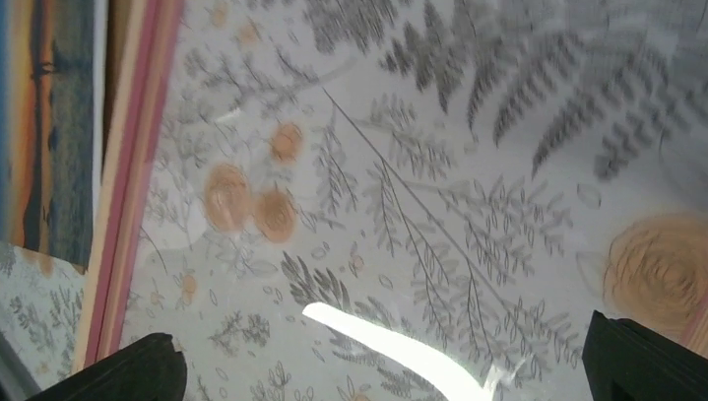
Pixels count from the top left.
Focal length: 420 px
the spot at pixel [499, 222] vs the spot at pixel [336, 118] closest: spot at pixel [499, 222]
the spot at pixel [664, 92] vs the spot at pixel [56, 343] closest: spot at pixel [664, 92]
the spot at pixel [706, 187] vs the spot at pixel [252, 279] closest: spot at pixel [706, 187]
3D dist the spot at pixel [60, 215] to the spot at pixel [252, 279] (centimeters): 22.1
